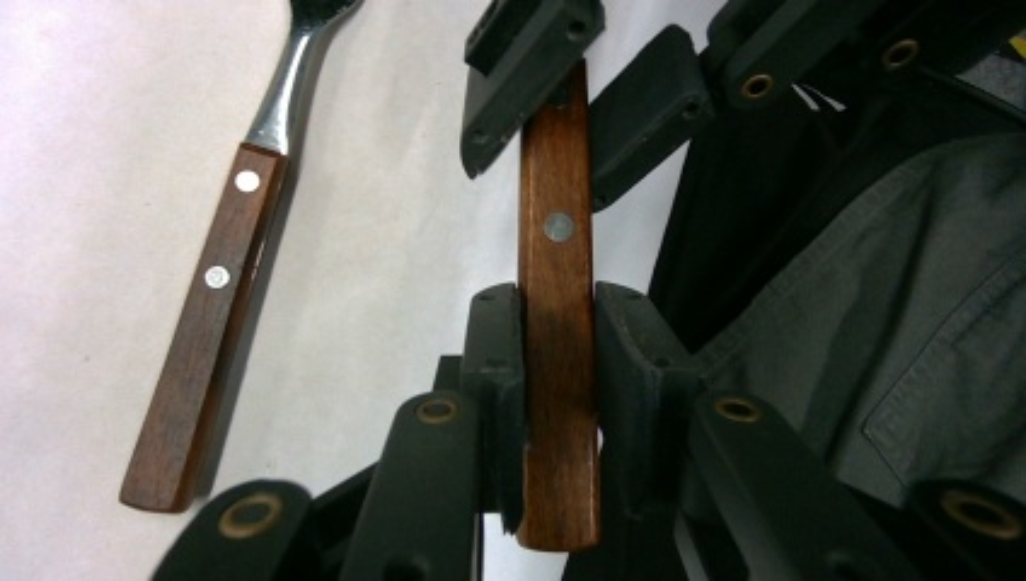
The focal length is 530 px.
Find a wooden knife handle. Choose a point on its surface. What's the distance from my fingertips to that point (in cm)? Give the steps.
Where the fingertips would meet: pixel (557, 325), depth ≈ 11.4 cm
Wooden knife handle: pixel (173, 444), depth ≈ 13.2 cm
Ahead = object depth − fingertip depth = 13.2 − 11.4 = 1.8 cm
Right of the fingertips ≈ -9.6 cm
Down from the fingertips ≈ 3.1 cm
Distance = √(ahead² + right² + down²) = √(1.8² + (-9.6)² + 3.1²) = 10.2 cm
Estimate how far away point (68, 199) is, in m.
0.14
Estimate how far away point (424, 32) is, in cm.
16.0
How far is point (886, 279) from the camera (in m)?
0.22
